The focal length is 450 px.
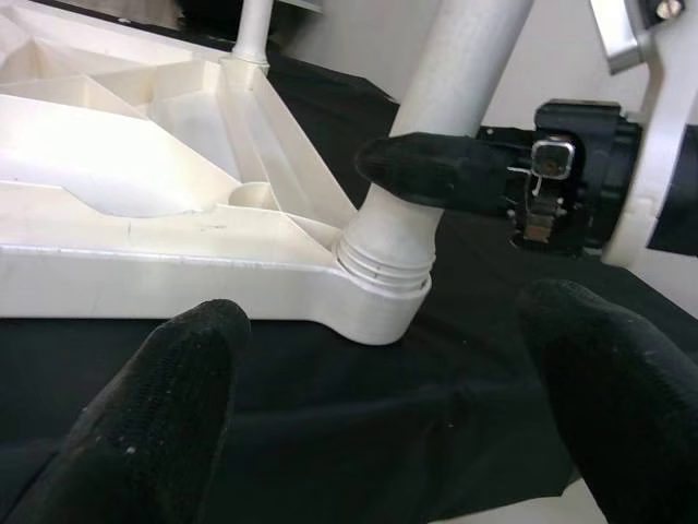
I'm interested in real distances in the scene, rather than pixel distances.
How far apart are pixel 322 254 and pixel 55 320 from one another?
4.49 inches

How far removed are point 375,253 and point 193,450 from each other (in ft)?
0.501

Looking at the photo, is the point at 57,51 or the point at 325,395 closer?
the point at 325,395

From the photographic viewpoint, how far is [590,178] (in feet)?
0.510

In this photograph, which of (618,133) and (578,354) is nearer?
(578,354)

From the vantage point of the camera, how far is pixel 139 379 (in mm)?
67

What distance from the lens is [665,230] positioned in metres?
0.155

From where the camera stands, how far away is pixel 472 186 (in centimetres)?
17.2

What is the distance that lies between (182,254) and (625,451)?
0.165 meters

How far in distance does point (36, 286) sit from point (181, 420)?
14.2 cm

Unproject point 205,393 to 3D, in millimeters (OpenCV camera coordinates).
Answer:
(-24, 21, 73)

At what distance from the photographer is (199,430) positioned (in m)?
0.069

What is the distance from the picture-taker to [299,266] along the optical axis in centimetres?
20.6

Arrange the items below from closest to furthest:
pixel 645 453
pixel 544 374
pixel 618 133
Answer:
pixel 645 453 → pixel 544 374 → pixel 618 133

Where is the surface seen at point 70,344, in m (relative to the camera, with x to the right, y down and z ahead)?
(-0.108, 0.032, 0.172)

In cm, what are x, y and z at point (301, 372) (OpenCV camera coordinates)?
(-2.2, 5.0, 20.2)

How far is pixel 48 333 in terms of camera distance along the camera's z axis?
17.3cm

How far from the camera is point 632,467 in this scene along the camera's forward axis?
64 millimetres

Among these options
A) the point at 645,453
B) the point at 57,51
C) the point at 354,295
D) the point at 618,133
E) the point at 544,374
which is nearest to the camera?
the point at 645,453

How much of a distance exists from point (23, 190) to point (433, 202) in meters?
0.156

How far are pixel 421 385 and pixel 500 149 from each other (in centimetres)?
11.9

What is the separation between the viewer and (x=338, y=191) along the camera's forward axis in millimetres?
242

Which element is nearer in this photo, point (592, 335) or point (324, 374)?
point (592, 335)
